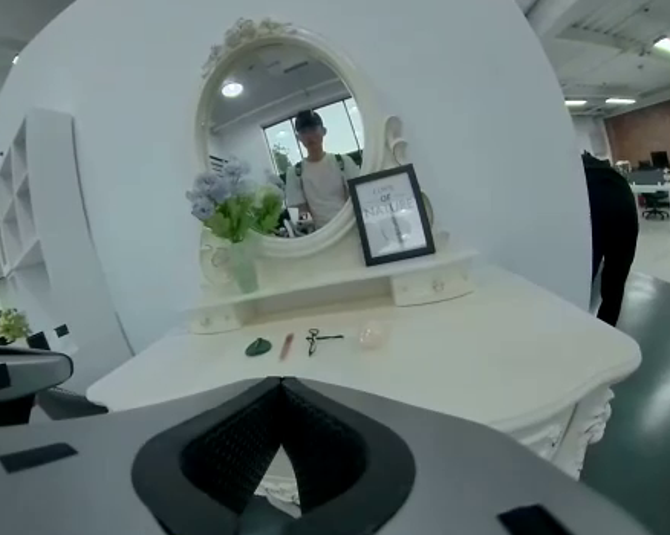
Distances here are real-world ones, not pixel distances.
1. Measure point [144, 317] to point [418, 275], straight line. Round it.
1.03 meters
2. Tell me the distance from the viewpoint to point [109, 113]. Round it.
0.57 meters
3. Does point [306, 83] sit beyond the 0.3 meters mark from the camera?
yes
4. how far is point [476, 408] from point [442, 223] in real life
Round it.
0.45 meters
5. If you stretched a string from point [109, 113] straight to point [355, 278], how long would it be? Round it.
1.16 meters
6. What's the camera depth reading for point [442, 223]? Round it.
0.56 meters
7. How far does the camera sit from point [476, 408]? Round it.
0.21 meters
8. Camera distance of point [144, 317]? Round it.
0.77 meters
